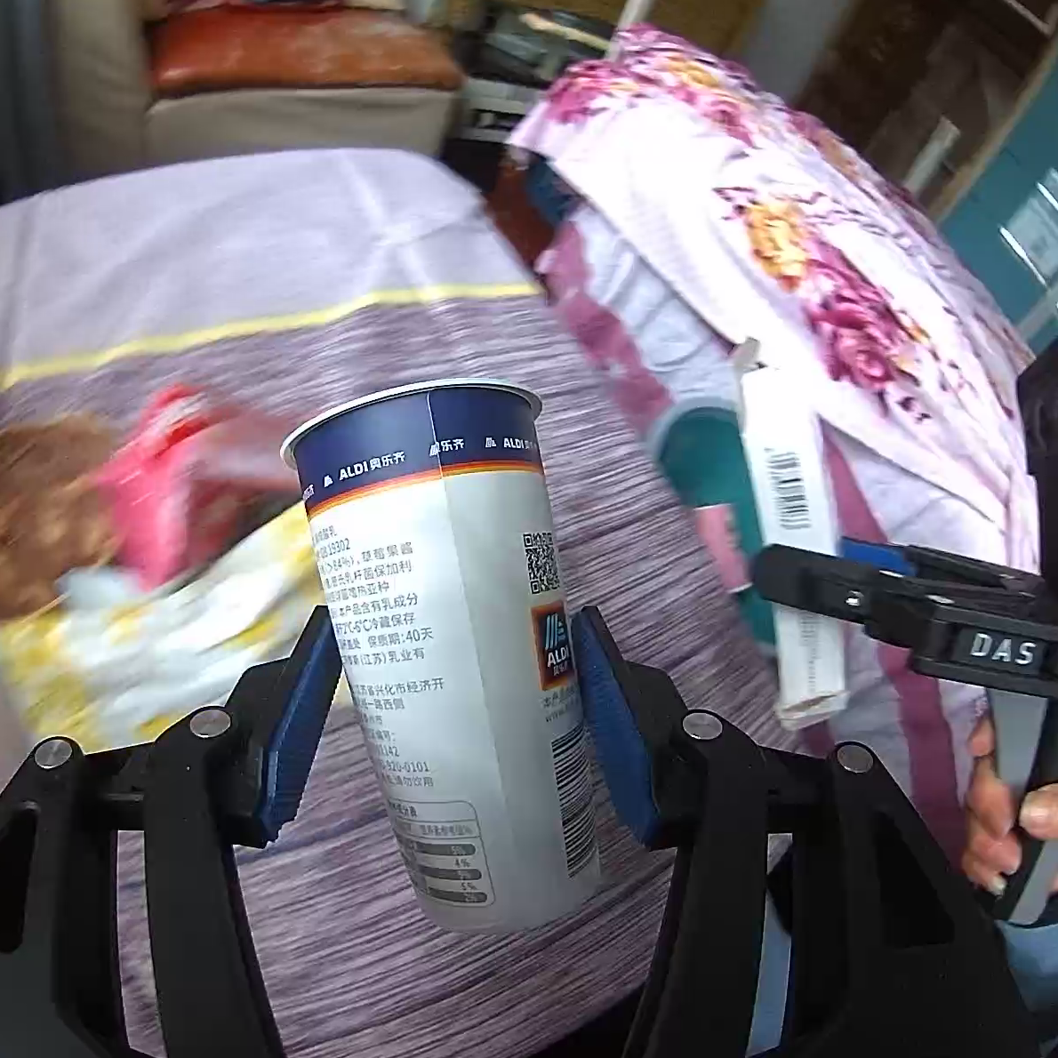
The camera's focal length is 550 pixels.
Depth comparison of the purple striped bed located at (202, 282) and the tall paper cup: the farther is the purple striped bed.
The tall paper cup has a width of 0.042 metres.
